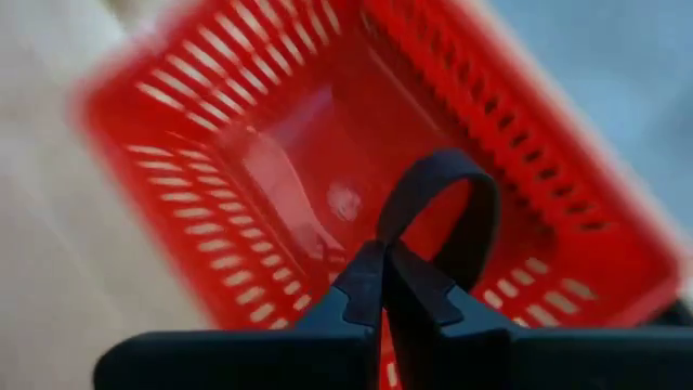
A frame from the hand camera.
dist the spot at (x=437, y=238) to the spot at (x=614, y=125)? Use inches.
3.3in

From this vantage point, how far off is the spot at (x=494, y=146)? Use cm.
12.6cm

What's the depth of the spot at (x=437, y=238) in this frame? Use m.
0.144m

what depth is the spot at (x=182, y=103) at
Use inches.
5.0in

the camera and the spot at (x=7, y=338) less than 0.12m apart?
no

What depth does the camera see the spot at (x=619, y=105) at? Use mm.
139mm

